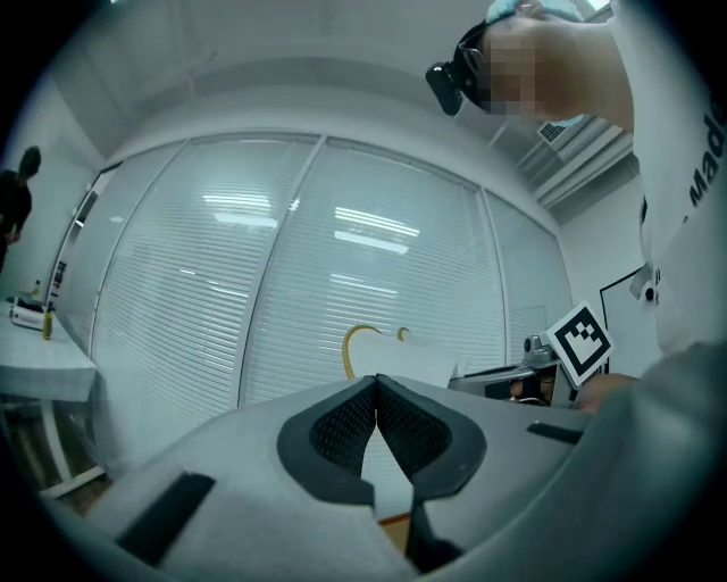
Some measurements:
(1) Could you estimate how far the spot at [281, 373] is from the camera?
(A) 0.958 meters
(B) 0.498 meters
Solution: B
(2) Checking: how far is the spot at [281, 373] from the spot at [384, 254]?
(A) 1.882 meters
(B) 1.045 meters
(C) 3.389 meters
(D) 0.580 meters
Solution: D
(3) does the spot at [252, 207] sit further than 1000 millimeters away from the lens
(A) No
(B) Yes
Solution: A
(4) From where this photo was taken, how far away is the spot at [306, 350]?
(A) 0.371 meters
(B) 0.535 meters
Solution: B
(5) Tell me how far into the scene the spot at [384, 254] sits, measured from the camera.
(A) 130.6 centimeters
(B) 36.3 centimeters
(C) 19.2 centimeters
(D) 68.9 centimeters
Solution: D
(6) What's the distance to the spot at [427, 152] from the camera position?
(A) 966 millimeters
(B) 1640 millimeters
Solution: A
